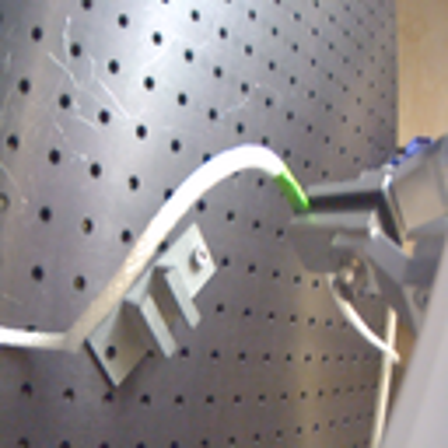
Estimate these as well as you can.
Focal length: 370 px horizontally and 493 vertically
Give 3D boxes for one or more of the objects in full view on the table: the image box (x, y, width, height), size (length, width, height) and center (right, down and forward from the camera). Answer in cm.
gray metal bracket: [88, 224, 129, 161]; [8.9, 3.2, 2.9]; [-3.6, 3.7, 21.2] cm

